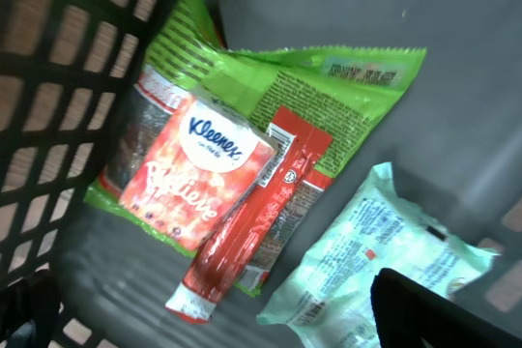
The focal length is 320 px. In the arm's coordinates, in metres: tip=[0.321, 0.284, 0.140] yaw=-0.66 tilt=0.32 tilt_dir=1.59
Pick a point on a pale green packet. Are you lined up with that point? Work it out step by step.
Pale green packet: pixel (371, 261)
Going straight down, the gripper lands at: (248, 204)
Gap right in the image ≈ 0.073 m
Gap up in the image ≈ -0.033 m
Image right, in the arm's axes = (cos(yaw), sin(yaw)) = (cos(-0.66), sin(-0.66)) = (0.790, -0.613)
Image up, in the arm's axes = (-sin(yaw), cos(yaw)) = (0.613, 0.790)
Move = gap right × image right + gap up × image up = 0.073 × (0.790, -0.613) + (-0.033) × (0.613, 0.790) = (0.037, -0.071) m
Goal = tip + move = (0.321, 0.284) + (0.037, -0.071) = (0.358, 0.213) m
Length of the move = √(0.037² + (-0.071)²) = 0.080 m
Lined up (within 0.02 m)? 0.080 ≥ 0.02, so no
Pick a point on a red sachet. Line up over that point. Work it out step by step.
Red sachet: pixel (241, 227)
Going straight down, the gripper lands at: (248, 204)
Gap right in the image ≈ -0.003 m
Gap up in the image ≈ -0.015 m
Image right, in the arm's axes = (cos(yaw), sin(yaw)) = (cos(-0.66), sin(-0.66)) = (0.790, -0.613)
Image up, in the arm's axes = (-sin(yaw), cos(yaw)) = (0.613, 0.790)
Move = gap right × image right + gap up × image up = -0.003 × (0.790, -0.613) + (-0.015) × (0.613, 0.790) = (-0.012, -0.010) m
Goal = tip + move = (0.321, 0.284) + (-0.012, -0.010) = (0.309, 0.274) m
Length of the move = √((-0.012)² + (-0.010)²) = 0.016 m
Already lined up (within 0.02 m)? 0.016 < 0.02, so yes
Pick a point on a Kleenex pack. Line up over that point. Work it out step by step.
Kleenex pack: pixel (198, 164)
Going straight down, the gripper lands at: (248, 204)
Gap right in the image ≈ -0.021 m
Gap up in the image ≈ 0.027 m
Image right, in the arm's axes = (cos(yaw), sin(yaw)) = (cos(-0.66), sin(-0.66)) = (0.790, -0.613)
Image up, in the arm's axes = (-sin(yaw), cos(yaw)) = (0.613, 0.790)
Move = gap right × image right + gap up × image up = -0.021 × (0.790, -0.613) + 0.027 × (0.613, 0.790) = (0.000, 0.034) m
Goal = tip + move = (0.321, 0.284) + (0.000, 0.034) = (0.321, 0.318) m
Length of the move = √(0.000² + 0.034²) = 0.034 m
Already lined up (within 0.02 m)? 0.034 ≥ 0.02, so no
